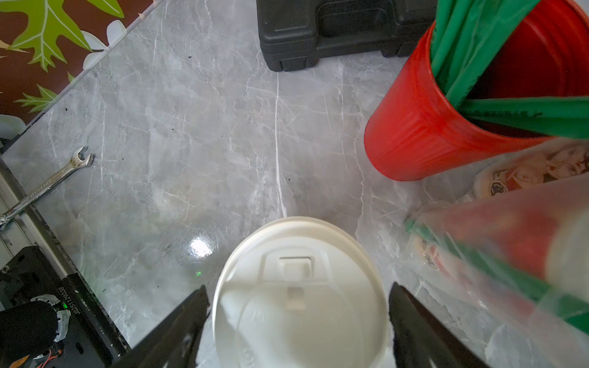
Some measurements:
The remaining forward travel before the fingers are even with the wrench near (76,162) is 0.219 metres.
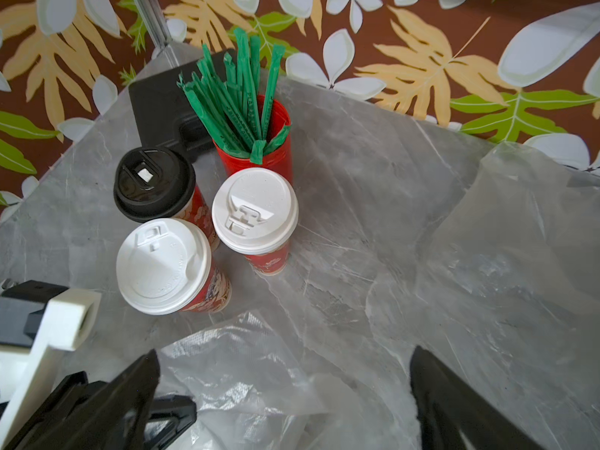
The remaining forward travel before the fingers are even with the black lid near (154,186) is 0.189 metres.
